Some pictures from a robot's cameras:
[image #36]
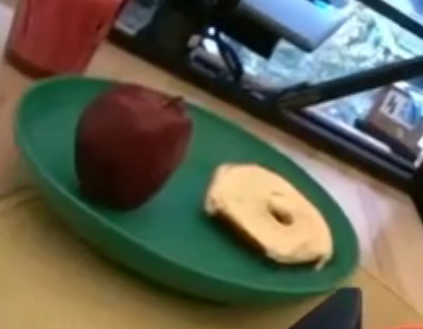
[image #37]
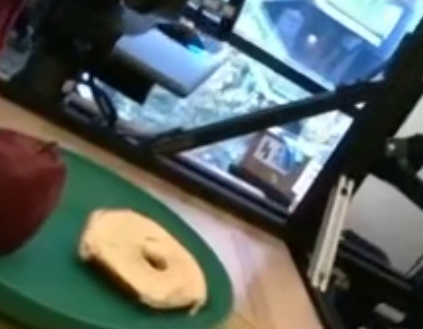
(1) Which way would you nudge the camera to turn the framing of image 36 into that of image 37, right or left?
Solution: right
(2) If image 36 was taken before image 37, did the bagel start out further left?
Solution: no
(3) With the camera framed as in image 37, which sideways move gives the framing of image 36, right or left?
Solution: left
